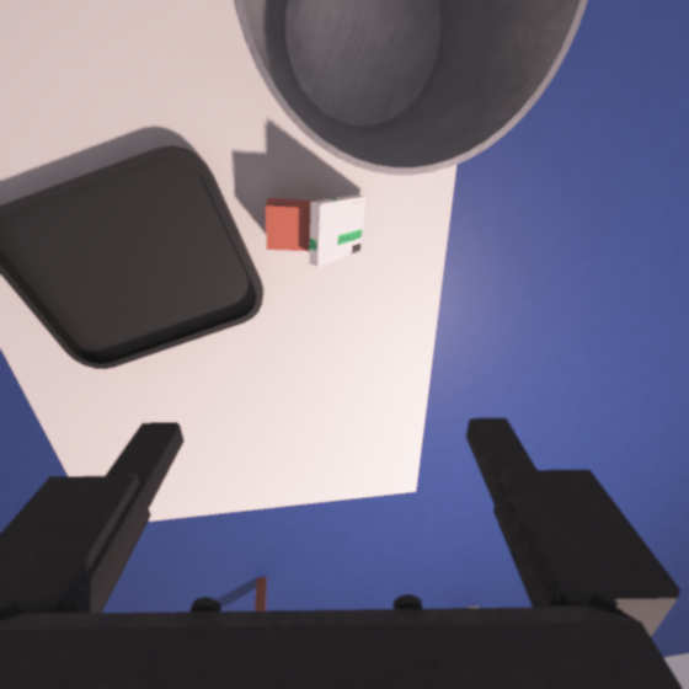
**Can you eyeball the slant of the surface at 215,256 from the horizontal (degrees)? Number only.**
0

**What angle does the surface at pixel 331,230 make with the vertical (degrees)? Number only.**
41

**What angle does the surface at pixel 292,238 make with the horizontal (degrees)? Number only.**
0

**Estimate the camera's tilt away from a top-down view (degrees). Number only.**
31

